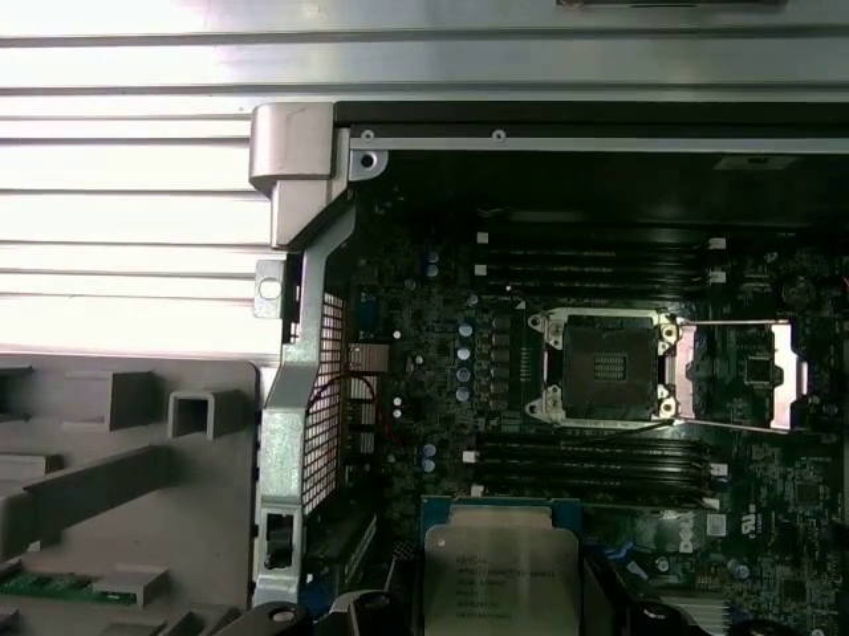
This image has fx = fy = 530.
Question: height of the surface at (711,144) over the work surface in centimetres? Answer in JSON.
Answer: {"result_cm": 16.6}

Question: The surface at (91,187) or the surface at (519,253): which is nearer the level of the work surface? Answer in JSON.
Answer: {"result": "surface at (91,187)"}

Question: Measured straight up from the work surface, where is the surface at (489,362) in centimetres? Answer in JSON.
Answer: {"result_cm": 2.0}

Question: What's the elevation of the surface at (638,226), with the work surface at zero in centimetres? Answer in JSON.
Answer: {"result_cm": 2.2}

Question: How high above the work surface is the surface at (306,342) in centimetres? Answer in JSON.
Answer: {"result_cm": 15.0}

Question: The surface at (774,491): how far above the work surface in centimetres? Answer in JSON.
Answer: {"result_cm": 1.7}

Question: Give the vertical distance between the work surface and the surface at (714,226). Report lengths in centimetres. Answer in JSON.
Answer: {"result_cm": 2.3}

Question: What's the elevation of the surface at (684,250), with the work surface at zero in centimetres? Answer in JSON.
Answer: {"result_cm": 2.3}

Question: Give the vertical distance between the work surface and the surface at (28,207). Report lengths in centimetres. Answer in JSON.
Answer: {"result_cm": 0.0}

